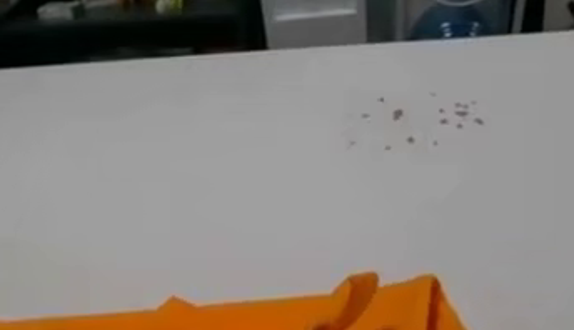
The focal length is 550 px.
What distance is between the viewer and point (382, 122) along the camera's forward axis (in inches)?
19.34

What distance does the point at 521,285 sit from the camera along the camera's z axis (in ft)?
1.065

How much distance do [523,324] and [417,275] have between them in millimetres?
67

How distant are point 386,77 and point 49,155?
331 mm

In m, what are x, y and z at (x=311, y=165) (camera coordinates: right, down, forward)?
(0.020, 0.001, 0.451)

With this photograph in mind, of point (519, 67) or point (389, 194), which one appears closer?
point (389, 194)

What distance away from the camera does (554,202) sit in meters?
0.381

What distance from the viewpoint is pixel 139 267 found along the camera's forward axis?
380 millimetres

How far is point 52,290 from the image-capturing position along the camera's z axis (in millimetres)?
372

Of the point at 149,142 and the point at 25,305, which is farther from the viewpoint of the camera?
the point at 149,142

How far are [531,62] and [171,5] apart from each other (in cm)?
140.2

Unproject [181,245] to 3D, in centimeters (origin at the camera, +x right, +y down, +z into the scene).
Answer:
(-7.6, 5.8, 39.2)

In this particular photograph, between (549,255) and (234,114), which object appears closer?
(549,255)

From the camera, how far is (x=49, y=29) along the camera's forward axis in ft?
5.964

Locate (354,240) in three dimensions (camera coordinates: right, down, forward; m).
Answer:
(0.046, 0.052, 0.375)

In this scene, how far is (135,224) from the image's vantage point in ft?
1.374

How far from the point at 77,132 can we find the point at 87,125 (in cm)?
1.2

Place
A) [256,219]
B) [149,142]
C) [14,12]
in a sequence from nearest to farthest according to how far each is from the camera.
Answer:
1. [256,219]
2. [149,142]
3. [14,12]

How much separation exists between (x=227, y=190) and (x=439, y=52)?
0.284 m

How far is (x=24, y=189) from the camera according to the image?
0.479m

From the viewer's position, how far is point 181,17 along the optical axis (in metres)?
1.729

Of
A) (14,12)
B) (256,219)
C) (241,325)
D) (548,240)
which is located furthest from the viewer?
(14,12)

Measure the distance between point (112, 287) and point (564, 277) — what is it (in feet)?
0.948
